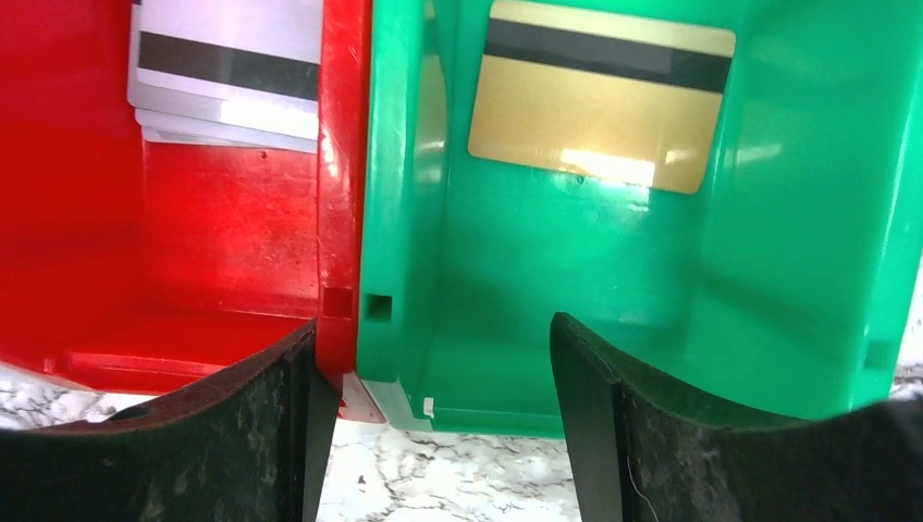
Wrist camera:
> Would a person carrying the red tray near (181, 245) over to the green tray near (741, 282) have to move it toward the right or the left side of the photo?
right
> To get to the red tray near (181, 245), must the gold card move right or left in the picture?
left
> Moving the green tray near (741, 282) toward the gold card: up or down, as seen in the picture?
up
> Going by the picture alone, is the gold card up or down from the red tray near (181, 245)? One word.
up
